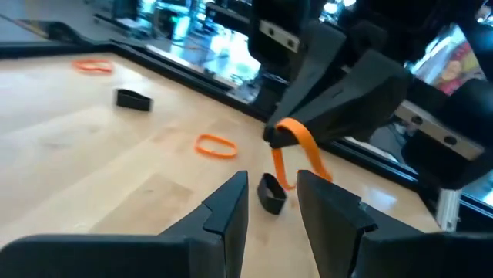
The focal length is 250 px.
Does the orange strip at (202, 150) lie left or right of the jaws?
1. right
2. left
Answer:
2
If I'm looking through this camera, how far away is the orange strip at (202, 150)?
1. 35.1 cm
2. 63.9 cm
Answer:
1
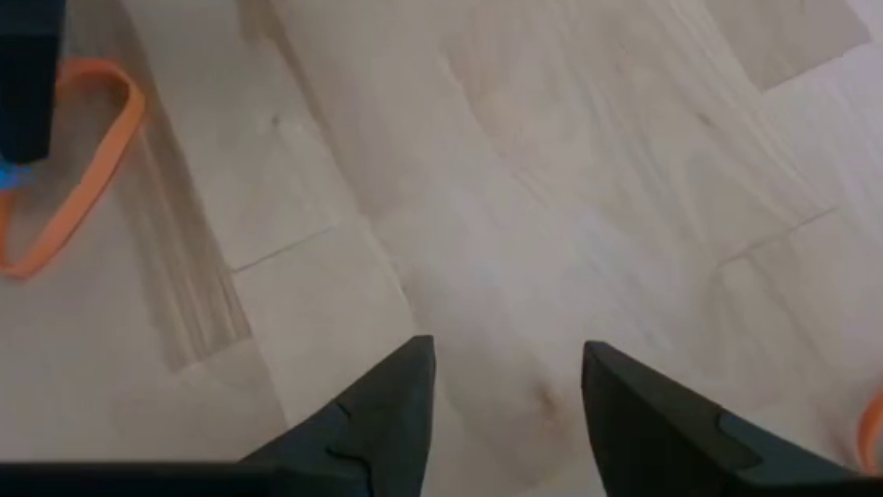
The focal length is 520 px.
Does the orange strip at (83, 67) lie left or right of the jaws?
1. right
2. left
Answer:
2
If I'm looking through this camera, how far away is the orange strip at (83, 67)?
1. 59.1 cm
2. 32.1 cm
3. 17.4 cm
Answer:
3
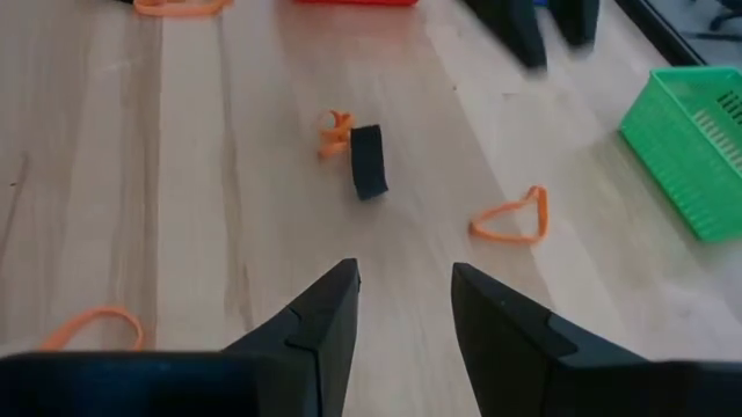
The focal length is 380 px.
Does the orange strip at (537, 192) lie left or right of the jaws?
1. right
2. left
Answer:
1
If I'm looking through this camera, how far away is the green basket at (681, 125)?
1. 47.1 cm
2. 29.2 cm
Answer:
2
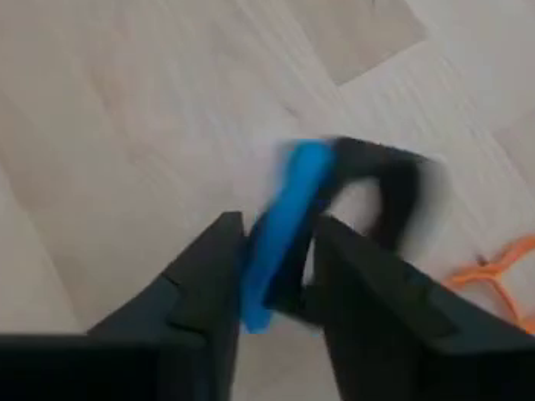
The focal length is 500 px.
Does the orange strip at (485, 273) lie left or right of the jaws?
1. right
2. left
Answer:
1
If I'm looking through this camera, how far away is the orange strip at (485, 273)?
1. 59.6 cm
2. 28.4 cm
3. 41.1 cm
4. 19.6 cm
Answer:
4
